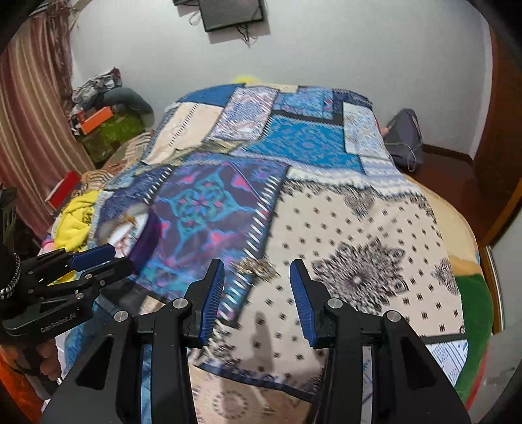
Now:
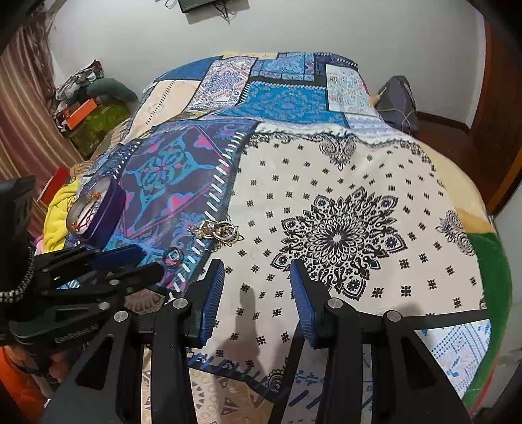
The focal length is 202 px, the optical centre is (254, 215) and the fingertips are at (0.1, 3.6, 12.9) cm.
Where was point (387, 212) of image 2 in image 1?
[396, 262]
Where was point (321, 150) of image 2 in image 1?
[345, 202]
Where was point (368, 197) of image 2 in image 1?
[382, 248]
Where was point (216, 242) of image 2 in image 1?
[256, 277]
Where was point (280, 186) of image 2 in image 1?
[311, 232]
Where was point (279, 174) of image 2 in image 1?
[310, 222]
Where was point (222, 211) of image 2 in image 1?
[262, 251]
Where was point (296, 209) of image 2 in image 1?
[324, 253]
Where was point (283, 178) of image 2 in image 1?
[314, 226]
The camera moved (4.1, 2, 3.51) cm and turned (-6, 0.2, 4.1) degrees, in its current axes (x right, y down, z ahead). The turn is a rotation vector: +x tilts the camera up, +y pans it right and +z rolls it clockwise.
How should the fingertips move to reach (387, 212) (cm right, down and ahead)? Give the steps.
Same point in image 1: (396, 262)
Lens distortion: too large to triangulate
Depth by eye ≈ 11.8 cm
Right of the camera ≈ 9.2 cm
Down from the camera ≈ -0.2 cm
From the fingertips = (right, down, depth) − fingertips = (9.2, -0.2, 11.8) − (0.1, 3.6, 12.9) = (9.1, -3.8, -1.1) cm
Would closing now pinch that exact spot? no
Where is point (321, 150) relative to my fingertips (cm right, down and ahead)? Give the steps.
Same point in image 1: (345, 202)
Lens distortion: too large to triangulate
Depth by eye ≈ 20.3 cm
Right of the camera ≈ 7.3 cm
Down from the camera ≈ -7.1 cm
From the fingertips = (right, down, depth) − fingertips = (7.3, -7.1, 20.3) − (0.1, 3.6, 12.9) = (7.2, -10.7, 7.4) cm
Would closing now pinch that exact spot? no
